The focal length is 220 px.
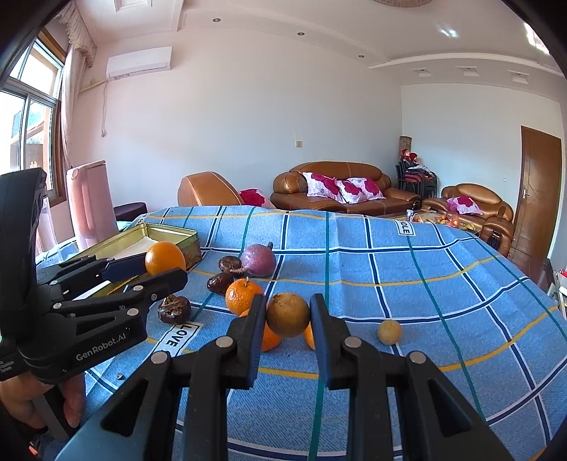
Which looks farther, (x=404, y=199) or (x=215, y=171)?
(x=404, y=199)

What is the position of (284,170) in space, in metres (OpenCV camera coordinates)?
(-0.028, -1.000, 2.817)

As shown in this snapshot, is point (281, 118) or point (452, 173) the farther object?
point (452, 173)

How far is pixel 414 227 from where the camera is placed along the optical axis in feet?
1.219

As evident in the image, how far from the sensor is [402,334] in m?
0.204

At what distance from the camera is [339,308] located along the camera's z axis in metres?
0.252

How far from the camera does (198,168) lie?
2.304 meters

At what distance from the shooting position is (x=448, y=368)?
146 mm

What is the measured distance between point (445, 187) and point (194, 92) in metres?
4.039

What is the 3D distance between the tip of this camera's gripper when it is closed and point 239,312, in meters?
0.123

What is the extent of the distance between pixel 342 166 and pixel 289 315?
3163 mm

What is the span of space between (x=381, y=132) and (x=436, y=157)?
1.161m

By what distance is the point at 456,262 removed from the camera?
28.6 centimetres

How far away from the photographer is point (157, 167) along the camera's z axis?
6.764 ft

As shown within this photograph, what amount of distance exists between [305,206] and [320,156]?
1.243 m

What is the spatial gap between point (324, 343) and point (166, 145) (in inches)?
104.22

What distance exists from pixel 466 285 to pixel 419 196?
3.440 m

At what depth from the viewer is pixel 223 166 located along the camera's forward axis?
2436 mm

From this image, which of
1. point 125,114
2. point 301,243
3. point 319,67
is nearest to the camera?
point 301,243

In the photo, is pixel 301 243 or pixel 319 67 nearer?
pixel 301 243

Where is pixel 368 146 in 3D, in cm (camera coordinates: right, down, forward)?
(142.5, -169.9, 332.8)

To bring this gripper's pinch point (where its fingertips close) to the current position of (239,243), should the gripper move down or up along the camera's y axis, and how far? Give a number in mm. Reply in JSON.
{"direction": "up", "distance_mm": 38}

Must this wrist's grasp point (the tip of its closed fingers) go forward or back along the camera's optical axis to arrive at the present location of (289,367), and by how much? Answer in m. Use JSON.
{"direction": "forward", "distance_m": 0.048}

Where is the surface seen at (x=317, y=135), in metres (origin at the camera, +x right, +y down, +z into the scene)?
(0.453, -1.570, 2.860)

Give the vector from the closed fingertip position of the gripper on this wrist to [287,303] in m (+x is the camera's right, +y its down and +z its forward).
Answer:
(0.000, -0.005, -0.015)

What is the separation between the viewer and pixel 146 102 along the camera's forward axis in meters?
1.693

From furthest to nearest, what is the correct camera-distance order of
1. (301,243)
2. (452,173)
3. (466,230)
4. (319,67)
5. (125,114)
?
(452,173)
(319,67)
(125,114)
(466,230)
(301,243)
